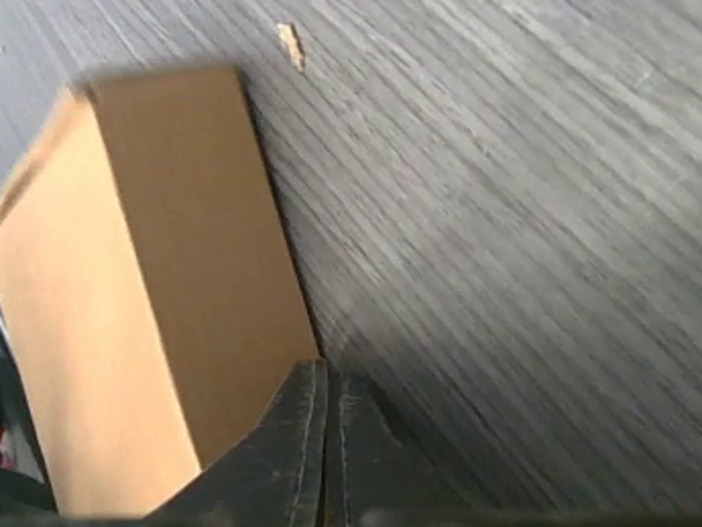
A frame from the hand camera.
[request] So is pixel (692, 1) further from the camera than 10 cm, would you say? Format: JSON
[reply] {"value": false}
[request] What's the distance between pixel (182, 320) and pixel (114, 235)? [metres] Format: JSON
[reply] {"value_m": 0.020}
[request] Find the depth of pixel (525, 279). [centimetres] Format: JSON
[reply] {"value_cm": 10.9}
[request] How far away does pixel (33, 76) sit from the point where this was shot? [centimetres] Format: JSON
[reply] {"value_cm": 28.2}
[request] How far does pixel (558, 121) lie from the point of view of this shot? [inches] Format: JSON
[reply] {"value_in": 3.9}
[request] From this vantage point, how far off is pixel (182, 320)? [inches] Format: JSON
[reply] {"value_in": 5.6}
